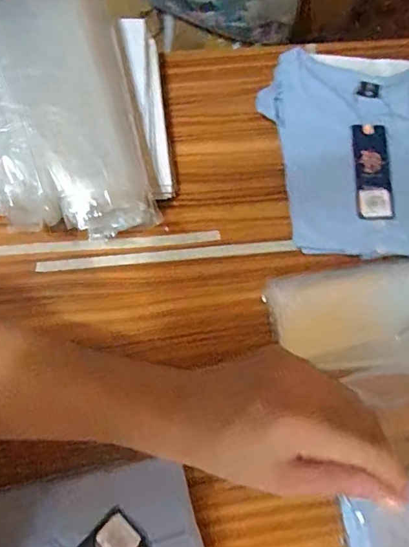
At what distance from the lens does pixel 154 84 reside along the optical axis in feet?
1.95

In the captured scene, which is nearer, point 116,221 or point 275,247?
point 116,221

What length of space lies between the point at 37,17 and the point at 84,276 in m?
0.28

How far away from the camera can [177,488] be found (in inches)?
19.94

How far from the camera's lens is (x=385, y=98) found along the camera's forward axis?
639 millimetres

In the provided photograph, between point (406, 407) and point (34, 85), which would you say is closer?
point (34, 85)

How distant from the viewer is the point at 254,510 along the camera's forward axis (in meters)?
0.55

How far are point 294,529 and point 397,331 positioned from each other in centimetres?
24.4

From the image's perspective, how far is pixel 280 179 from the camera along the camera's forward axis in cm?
63.8

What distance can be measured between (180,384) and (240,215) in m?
0.33

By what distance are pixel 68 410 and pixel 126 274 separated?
24.2 cm

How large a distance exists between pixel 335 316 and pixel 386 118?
0.25 m

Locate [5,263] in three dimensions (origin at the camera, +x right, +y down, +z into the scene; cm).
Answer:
(-23.7, -1.2, 55.2)

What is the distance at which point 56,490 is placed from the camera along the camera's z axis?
1.582 ft

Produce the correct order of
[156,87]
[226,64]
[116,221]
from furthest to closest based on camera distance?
[226,64] > [156,87] > [116,221]

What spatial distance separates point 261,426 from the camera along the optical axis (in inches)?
11.45

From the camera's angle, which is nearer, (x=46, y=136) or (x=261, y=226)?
(x=46, y=136)

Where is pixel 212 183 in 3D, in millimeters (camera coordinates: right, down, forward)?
(7, -116, 630)

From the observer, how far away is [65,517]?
479 millimetres

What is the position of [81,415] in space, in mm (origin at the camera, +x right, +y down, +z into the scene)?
(-93, 105, 359)

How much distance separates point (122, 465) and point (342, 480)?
26.6cm

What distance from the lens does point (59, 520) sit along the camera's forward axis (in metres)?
0.48

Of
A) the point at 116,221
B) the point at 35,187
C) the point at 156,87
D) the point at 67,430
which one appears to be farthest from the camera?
the point at 156,87
